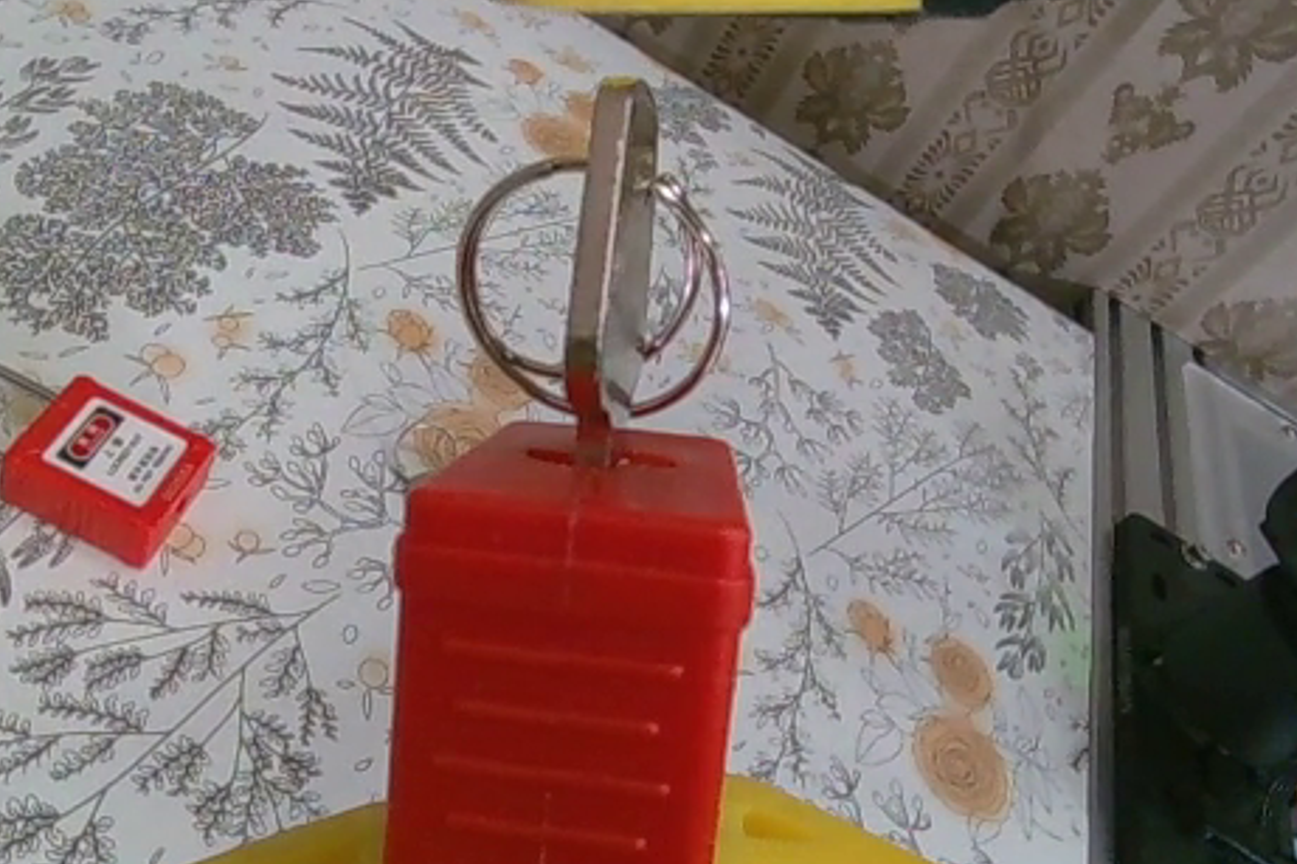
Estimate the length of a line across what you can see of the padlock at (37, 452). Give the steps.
Actual size: about 4.0 cm
Edge pixels: (11, 505), (77, 377)
Apparent size = sqrt((77 - 11)^2 + (505 - 377)^2) = 144 px
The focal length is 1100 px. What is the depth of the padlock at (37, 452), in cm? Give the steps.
Depth = focal length * actual size / apparent size = 1100 * 4.0 / 144 = 30.6 cm
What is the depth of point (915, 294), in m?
0.574
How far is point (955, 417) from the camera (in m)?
0.513
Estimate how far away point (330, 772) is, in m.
0.291
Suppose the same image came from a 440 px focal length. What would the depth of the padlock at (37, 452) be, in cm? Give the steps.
Depth = focal length * actual size / apparent size = 440 * 4.0 / 144 = 12.2 cm
